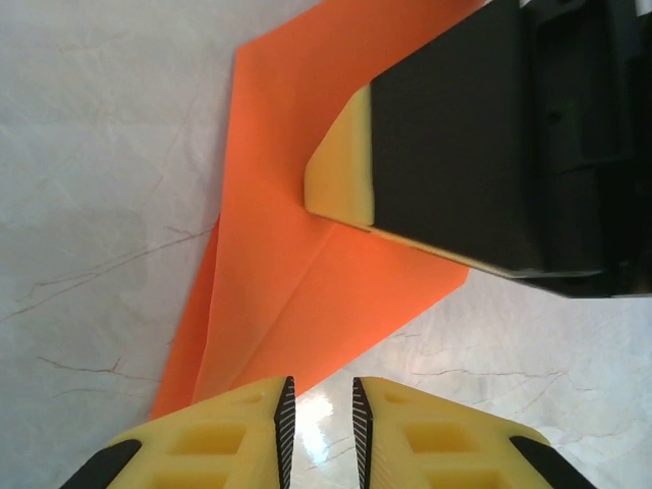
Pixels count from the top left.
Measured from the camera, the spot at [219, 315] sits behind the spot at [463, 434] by 4.7cm.
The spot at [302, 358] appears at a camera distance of 12.7cm.
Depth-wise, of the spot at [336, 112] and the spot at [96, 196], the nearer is the spot at [96, 196].
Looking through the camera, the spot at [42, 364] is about 9.3cm away.
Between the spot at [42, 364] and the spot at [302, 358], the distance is 6.9cm.
